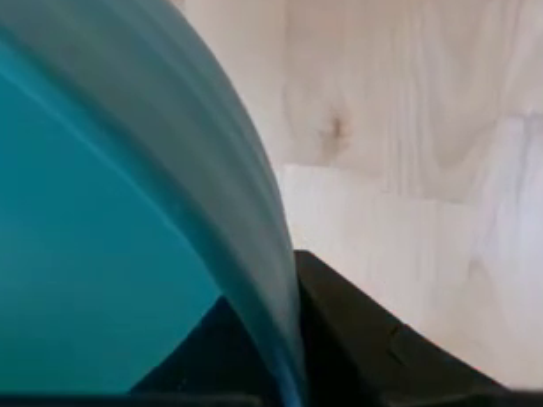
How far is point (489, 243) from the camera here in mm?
284

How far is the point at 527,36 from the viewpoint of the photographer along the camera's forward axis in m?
0.23

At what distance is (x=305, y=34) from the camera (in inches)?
9.93

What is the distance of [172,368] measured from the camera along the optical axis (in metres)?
0.06

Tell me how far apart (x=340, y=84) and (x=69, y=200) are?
16.4 centimetres

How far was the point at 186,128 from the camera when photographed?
6.8cm

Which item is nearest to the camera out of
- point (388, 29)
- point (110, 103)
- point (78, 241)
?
point (110, 103)

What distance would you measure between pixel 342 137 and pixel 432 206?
2.15 inches

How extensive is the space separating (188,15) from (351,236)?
138 mm

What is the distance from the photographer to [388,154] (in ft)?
0.90

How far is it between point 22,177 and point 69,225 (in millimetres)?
15

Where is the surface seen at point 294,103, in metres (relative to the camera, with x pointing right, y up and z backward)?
(0.010, 0.047, -0.271)

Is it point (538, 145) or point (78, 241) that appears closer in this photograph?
point (78, 241)

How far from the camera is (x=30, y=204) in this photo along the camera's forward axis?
5.03 inches

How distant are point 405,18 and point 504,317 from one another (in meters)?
0.16

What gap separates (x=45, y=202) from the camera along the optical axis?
127mm

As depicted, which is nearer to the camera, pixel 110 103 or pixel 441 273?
pixel 110 103

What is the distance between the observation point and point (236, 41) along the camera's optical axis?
0.858 ft

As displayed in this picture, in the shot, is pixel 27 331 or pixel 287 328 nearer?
pixel 287 328

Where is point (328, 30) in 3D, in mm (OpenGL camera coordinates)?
(24, 75, -249)

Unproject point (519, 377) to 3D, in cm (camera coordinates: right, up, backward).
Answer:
(13.1, -9.3, -32.1)

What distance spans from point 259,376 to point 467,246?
0.24 m

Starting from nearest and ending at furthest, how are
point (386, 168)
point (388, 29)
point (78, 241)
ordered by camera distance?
point (78, 241) < point (388, 29) < point (386, 168)
